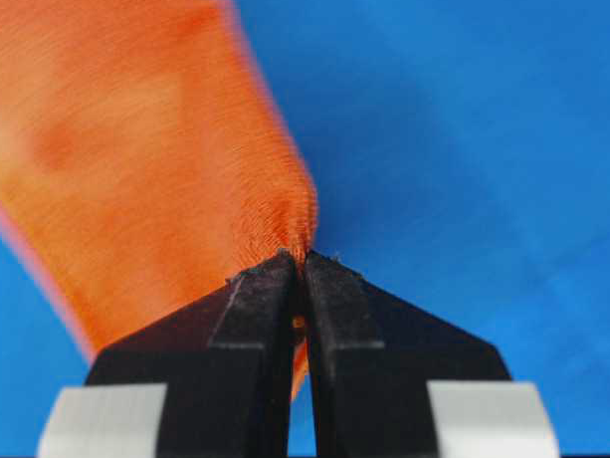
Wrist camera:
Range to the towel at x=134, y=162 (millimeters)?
252 mm

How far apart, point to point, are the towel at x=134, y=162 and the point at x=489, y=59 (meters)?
0.155 m

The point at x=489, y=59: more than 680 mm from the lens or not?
no

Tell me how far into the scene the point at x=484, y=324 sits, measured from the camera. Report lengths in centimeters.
26.1 cm

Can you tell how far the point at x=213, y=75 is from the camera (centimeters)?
25.4 cm

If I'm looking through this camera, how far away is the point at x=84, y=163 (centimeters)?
25.2 cm

